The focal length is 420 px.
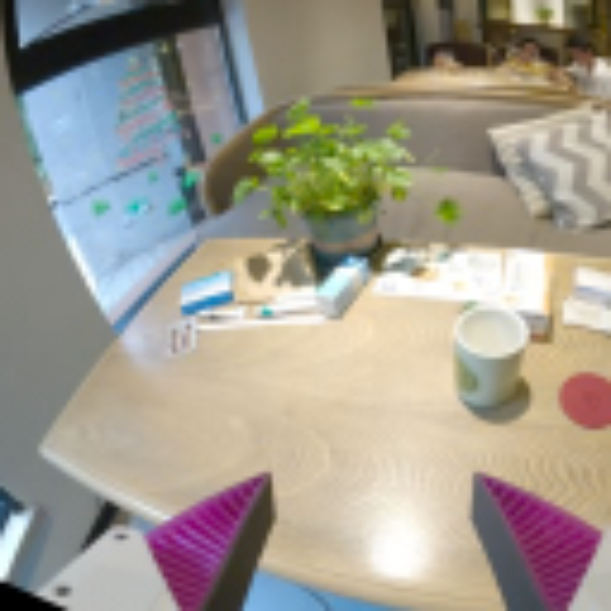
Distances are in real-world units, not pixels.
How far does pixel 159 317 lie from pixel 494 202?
1096 mm

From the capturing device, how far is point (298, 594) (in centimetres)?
93.9

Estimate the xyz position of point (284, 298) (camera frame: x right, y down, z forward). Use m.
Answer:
(-0.038, -0.013, 0.732)

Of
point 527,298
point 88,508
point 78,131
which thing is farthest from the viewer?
point 78,131

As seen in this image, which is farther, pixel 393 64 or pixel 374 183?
pixel 393 64

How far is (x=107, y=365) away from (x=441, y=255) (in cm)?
65.9

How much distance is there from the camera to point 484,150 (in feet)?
4.621

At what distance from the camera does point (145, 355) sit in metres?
0.712

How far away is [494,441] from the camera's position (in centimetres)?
43.1

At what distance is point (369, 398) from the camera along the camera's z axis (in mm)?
529

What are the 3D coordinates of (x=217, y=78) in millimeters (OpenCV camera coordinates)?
(-465, -1087, 1773)

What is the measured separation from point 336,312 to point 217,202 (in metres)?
1.048

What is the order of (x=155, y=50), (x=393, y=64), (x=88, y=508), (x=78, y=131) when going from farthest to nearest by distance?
1. (x=393, y=64)
2. (x=155, y=50)
3. (x=78, y=131)
4. (x=88, y=508)

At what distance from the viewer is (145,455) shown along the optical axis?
0.534 meters

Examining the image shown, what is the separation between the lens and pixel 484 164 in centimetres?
143.4

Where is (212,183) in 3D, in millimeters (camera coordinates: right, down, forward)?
(-362, -457, 1510)

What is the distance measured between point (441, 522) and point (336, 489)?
0.124 meters

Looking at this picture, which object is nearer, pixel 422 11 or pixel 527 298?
pixel 527 298

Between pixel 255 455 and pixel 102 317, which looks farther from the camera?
pixel 102 317

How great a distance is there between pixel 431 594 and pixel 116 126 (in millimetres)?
1616

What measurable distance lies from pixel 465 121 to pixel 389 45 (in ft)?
9.261

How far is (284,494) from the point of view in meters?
0.448

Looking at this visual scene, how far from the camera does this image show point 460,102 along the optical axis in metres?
1.387
